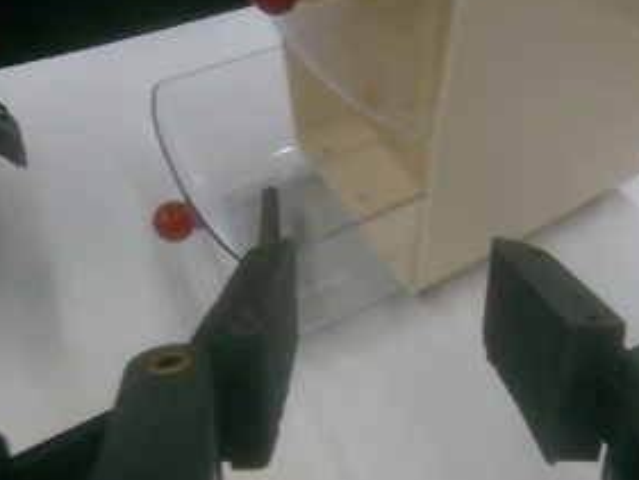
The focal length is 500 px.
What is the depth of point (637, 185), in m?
0.289
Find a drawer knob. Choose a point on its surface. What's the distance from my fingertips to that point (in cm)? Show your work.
Where the fingertips would meet: at (388, 272), depth ≈ 11.2 cm
Drawer knob: at (173, 219), depth ≈ 20.4 cm
Forward = object depth - fingertip depth = 20.4 - 11.2 = 9.2 cm
Right of the fingertips ≈ -8.1 cm
Down from the fingertips ≈ -1.6 cm
Distance = √(forward² + right² + down²) = √(9.2² + (-8.1)² + (-1.6)²) = 12.4 cm
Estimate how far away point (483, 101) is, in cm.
15.5
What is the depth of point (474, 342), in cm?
23.0
